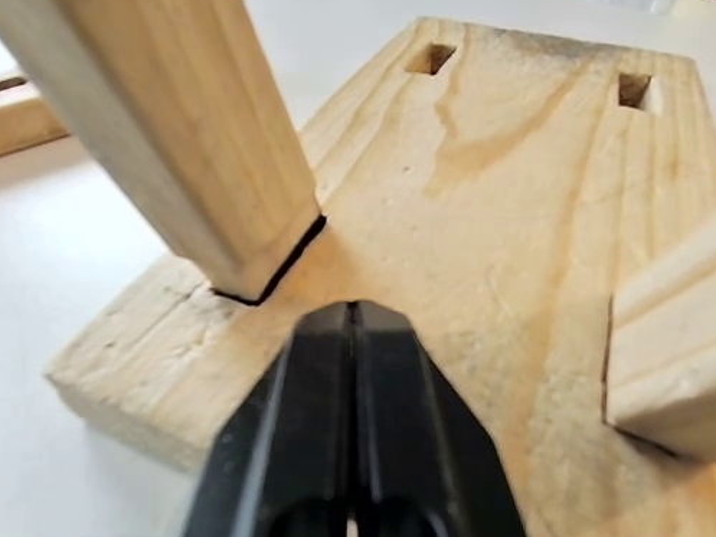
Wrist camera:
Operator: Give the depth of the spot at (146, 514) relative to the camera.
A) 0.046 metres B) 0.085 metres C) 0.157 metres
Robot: B
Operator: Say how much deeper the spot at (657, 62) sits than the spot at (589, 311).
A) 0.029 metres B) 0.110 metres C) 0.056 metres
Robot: B
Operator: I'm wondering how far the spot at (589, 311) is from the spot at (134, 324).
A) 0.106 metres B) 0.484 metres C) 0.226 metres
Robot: A
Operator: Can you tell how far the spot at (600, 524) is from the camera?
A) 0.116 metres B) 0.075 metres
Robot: B
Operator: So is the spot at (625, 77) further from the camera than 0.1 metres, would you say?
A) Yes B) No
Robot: A
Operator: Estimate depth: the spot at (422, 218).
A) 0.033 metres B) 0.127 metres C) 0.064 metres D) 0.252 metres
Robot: B
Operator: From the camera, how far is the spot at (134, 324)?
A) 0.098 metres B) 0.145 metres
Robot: A
